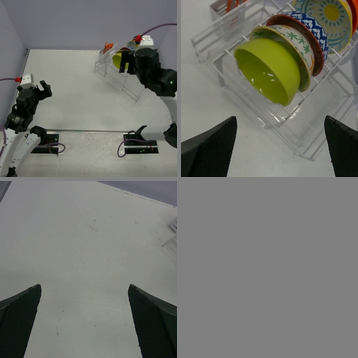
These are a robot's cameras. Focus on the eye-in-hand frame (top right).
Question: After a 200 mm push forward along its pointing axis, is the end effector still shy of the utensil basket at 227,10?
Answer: Yep.

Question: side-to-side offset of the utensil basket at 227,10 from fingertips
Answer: Left: 0.142 m.

